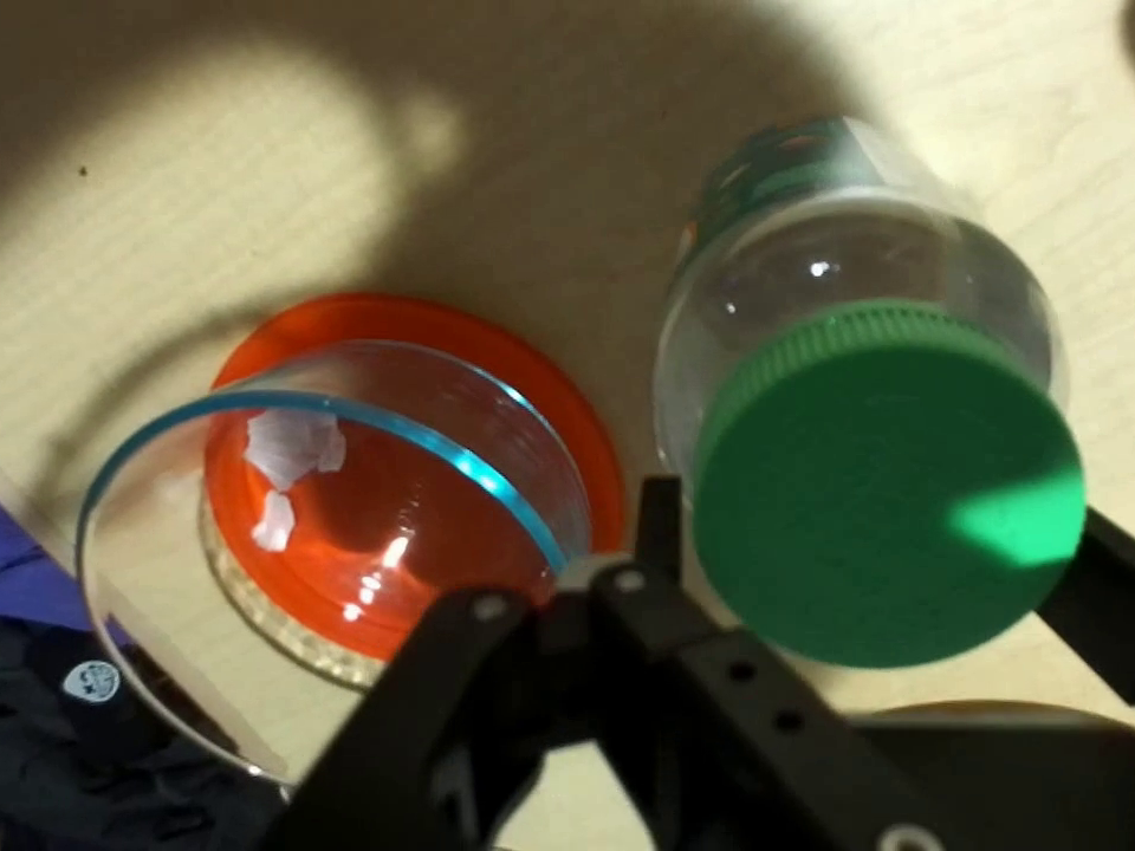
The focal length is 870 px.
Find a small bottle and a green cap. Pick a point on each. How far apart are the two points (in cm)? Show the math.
Small bottle: at (863, 435), depth ≈ 12.8 cm
Green cap: at (889, 494), depth ≈ 13.2 cm
Offset in the image plane ≈ 1.0 cm
Depth offset = 13.2 − 12.8 = 0.4 cm
Total distance = √(offset in the image plane² + depth offset²) = √(1.0² + 0.4²) = 1.1 cm
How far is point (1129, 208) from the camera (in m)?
0.265
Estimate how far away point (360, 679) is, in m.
0.355
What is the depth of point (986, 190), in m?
0.264
